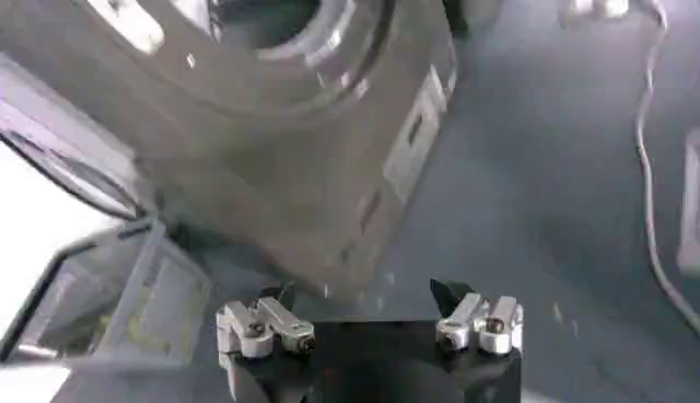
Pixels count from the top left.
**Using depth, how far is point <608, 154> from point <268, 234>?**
Estimated: 557 millimeters.

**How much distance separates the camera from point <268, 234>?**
I'd say 498 millimeters.

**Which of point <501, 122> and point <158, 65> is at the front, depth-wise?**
I'd say point <158, 65>.

